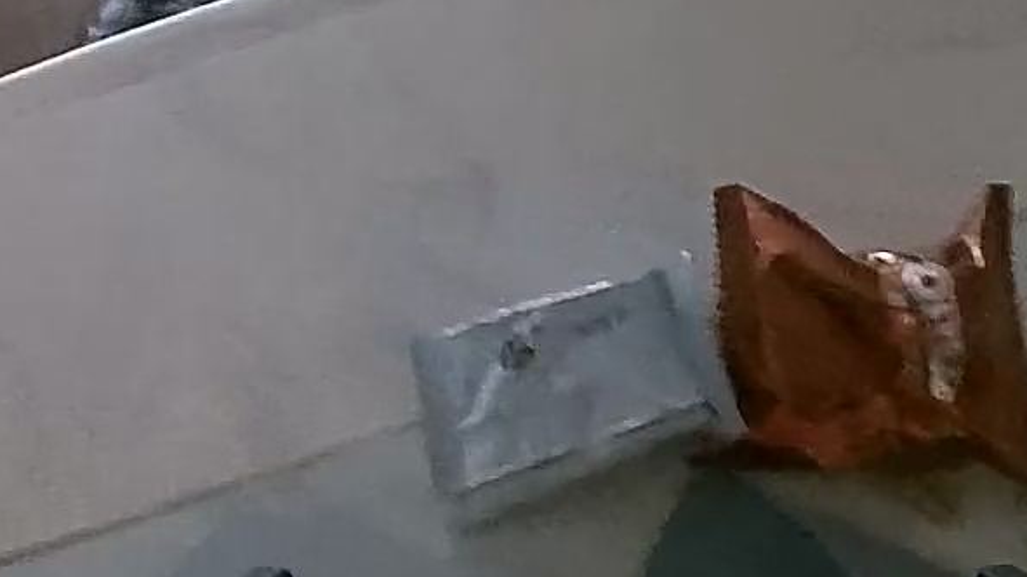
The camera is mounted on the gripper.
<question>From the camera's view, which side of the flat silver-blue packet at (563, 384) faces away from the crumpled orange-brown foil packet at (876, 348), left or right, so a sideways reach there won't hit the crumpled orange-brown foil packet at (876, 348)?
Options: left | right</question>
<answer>left</answer>
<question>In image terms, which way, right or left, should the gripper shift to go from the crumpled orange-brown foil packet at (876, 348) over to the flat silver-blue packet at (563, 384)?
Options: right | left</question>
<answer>left</answer>
